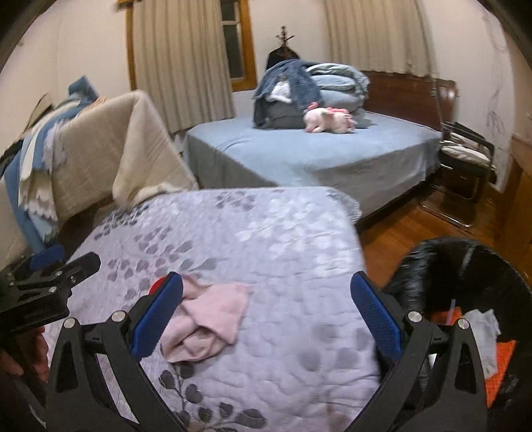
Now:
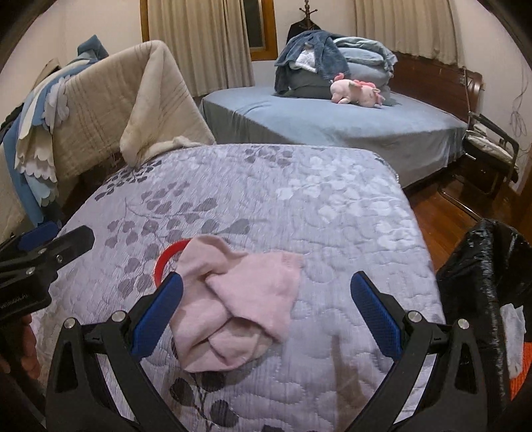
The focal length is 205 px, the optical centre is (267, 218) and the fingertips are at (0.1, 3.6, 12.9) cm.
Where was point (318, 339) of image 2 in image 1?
[258, 343]
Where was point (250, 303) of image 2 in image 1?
[208, 317]
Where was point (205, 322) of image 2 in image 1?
[179, 328]
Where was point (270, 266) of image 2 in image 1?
[225, 293]
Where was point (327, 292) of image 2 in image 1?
[267, 311]
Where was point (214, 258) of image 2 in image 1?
[187, 289]
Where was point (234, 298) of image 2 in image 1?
[198, 314]
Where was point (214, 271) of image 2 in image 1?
[187, 297]
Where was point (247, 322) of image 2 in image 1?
[207, 330]
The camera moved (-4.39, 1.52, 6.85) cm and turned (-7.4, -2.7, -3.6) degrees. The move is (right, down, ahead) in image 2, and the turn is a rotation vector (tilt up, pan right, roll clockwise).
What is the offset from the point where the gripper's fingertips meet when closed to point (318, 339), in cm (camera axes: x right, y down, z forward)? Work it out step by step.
Same point in image 1: (258, 343)
Lens distortion: too large to triangulate
Depth ~ 12.5 cm
Right of the camera ~ 3.7 cm
Down from the camera ~ 8.7 cm
Offset = (right, down, depth) - fingertips = (3.7, 8.7, 12.5) - (0.1, 3.6, 12.9) = (3.6, 5.1, -0.4) cm
Between the fingers? no
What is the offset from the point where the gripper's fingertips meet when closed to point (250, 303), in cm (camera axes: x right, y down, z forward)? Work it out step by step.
Same point in image 1: (208, 317)
Lens distortion: too large to triangulate
Depth ~ 12.5 cm
Right of the camera ~ -1.1 cm
Down from the camera ~ 5.6 cm
Offset = (right, down, depth) - fingertips = (-1.1, 5.6, 12.5) - (0.1, 3.6, 12.9) = (-1.2, 2.0, -0.4) cm
Between the fingers? maybe
